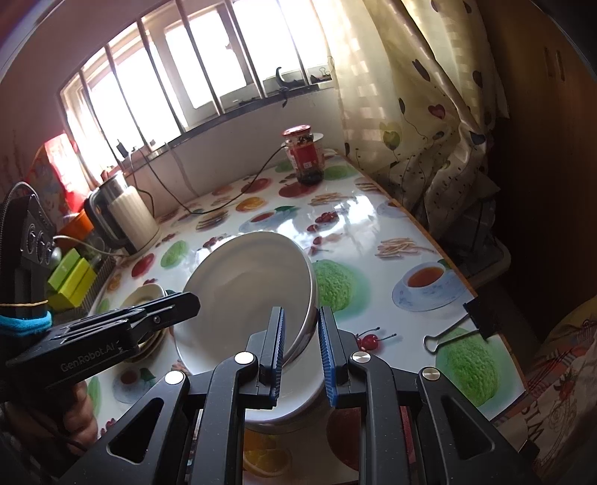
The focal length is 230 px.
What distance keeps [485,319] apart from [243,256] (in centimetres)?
25.6

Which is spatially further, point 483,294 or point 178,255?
point 483,294

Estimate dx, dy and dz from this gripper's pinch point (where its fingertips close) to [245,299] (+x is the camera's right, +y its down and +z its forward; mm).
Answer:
(-40, -3, 36)

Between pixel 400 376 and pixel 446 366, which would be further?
pixel 446 366

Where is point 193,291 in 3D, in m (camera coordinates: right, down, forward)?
(-0.083, 0.030, 0.167)

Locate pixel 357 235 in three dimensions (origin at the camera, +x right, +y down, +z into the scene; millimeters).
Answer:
(91, -27, 347)

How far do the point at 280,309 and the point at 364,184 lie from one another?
16.21 inches

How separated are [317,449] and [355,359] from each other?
0.519 ft

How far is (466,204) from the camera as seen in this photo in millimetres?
519

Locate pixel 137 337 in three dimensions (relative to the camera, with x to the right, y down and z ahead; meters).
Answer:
(-0.086, 0.045, 0.094)

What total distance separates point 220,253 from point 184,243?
15.55 inches

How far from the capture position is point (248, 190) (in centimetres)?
61.9

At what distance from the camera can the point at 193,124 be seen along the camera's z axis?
2.051ft

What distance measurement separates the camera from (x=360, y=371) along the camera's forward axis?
0.072m

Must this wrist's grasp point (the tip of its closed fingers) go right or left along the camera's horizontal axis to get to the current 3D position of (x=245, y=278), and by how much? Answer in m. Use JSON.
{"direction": "left", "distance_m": 0.041}

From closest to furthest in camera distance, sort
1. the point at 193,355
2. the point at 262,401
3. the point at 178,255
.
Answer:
the point at 262,401 < the point at 193,355 < the point at 178,255

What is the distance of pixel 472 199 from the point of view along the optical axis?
0.532 meters

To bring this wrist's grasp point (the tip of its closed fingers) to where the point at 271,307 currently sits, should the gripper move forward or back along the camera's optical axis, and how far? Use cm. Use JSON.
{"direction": "forward", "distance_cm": 2.5}

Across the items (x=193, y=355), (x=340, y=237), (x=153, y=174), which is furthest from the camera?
(x=153, y=174)

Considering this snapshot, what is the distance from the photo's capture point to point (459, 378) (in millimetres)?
154

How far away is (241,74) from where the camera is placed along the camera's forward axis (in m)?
0.584

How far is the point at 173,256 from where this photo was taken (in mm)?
476

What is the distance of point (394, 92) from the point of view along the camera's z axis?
407 mm

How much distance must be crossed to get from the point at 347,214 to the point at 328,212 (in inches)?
1.61

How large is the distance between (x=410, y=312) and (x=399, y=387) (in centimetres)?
18.9

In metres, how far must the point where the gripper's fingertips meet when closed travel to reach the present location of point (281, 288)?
0.029

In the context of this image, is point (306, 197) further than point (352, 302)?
Yes
